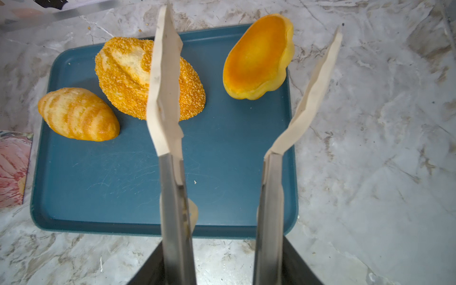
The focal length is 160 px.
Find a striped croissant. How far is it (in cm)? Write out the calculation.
Location: (76, 114)
Opposite edges: (38, 110), (116, 117)
Size in pixels = sqrt((116 - 38)^2 + (117 - 110)^2) = 78 px
True size ≈ 10.7 cm
Distance from the camera = focal length * true size / size in pixels = 160 * 10.7 / 78 = 21.9 cm
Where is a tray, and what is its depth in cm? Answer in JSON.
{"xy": [95, 192], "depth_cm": 23.4}
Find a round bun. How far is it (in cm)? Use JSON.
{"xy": [124, 57], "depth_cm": 18.8}
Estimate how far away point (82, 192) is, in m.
0.24
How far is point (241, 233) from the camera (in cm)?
19.6
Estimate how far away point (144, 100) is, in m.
0.19
